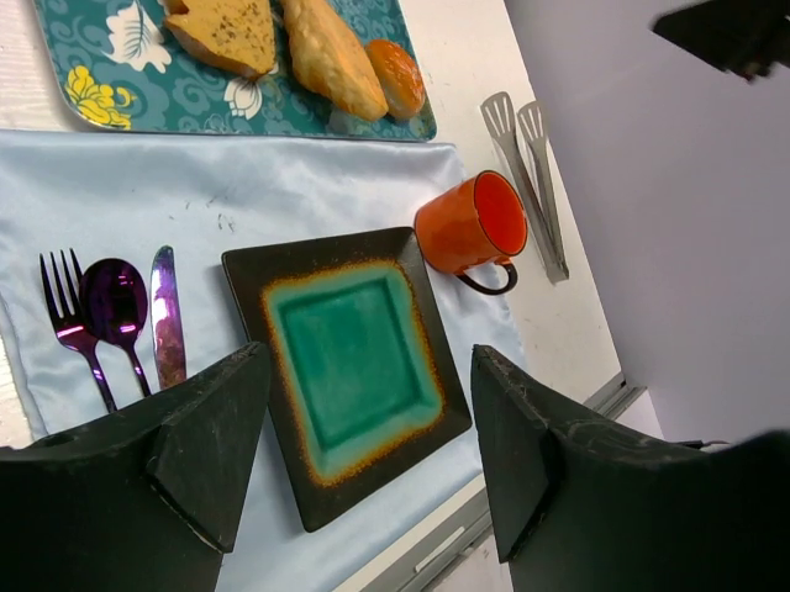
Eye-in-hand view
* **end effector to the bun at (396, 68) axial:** 41 centimeters
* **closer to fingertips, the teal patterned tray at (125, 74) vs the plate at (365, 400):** the plate
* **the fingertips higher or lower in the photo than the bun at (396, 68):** lower
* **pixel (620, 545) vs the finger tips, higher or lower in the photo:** lower
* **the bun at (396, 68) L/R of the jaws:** right
